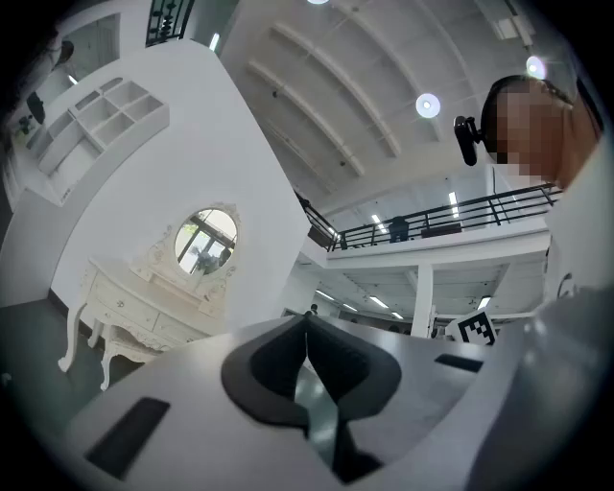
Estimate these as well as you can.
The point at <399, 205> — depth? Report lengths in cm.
Approximately 463.8 centimetres
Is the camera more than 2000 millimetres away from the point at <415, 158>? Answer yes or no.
Yes
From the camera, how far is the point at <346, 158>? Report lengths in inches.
Approximately 178.9 inches
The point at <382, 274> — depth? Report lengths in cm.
Approximately 339.0 centimetres
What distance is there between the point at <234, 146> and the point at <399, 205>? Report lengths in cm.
Approximately 535.8 centimetres
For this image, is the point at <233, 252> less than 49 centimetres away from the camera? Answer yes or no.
No
